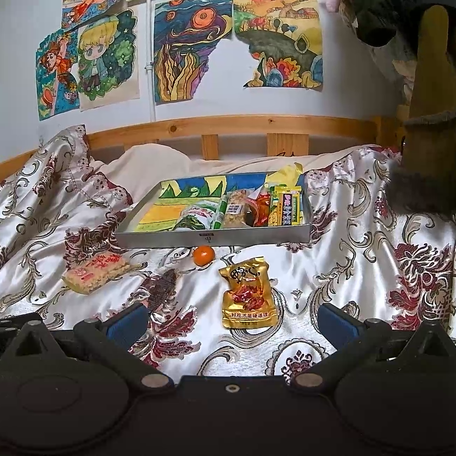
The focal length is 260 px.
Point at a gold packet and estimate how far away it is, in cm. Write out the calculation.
Pixel: (248, 304)
Opposite edges: (223, 298), (271, 290)
Span in pixels = sqrt((271 - 223)^2 + (298 - 290)^2) = 49 px
Physical span ≈ 5.8 cm
Depth = focal length * physical span / span in pixels = 260 * 5.8 / 49 = 30.8 cm
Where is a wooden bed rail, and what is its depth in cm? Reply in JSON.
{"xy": [287, 133], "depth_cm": 68.3}
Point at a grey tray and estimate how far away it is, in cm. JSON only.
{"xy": [299, 233], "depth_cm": 40.0}
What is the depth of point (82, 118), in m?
0.777
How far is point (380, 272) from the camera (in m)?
0.313
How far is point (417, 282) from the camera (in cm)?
27.5
